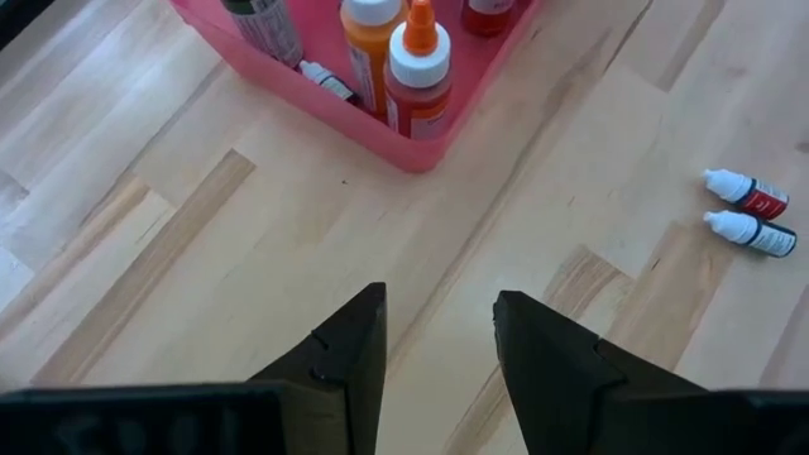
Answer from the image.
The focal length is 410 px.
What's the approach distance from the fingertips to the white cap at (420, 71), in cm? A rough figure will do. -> It's 9 centimetres.
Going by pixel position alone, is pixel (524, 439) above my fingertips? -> No.
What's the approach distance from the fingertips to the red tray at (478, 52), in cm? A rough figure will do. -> It's 22 centimetres.
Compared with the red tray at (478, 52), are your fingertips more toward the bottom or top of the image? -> The fingertips are closer to the bottom edge than the red tray at (478, 52).
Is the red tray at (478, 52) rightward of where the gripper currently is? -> yes
